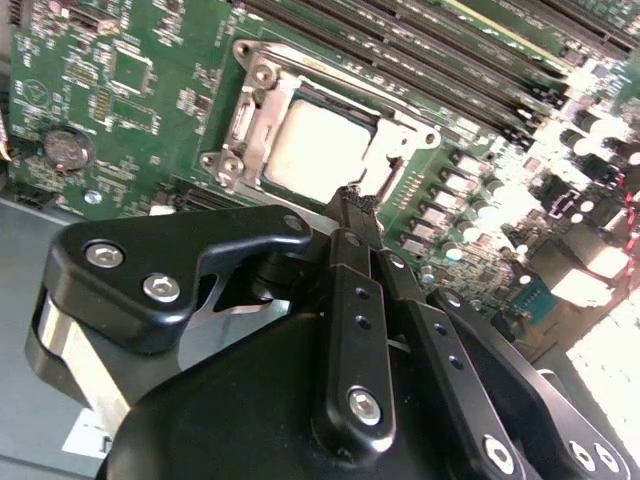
> Coming at the cpu from the same side as the round coin battery at pixel [66, 149]: is that the right or left in the camera image?
Left
> Nudge the cpu a little rightward in the picture: are the round coin battery at pixel [66, 149] and the cpu then further apart or closer together?
Further apart
> If the green motherboard at pixel [131, 90] were nudged toward the picture's centre line, which way would it travel, left or right?
Right
